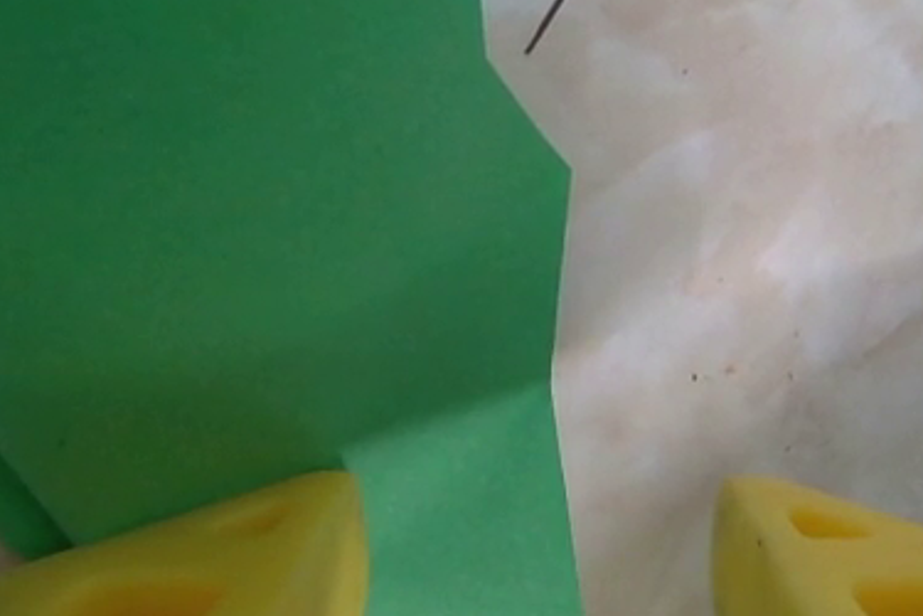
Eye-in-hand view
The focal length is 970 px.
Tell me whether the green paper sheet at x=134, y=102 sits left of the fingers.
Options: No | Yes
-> Yes
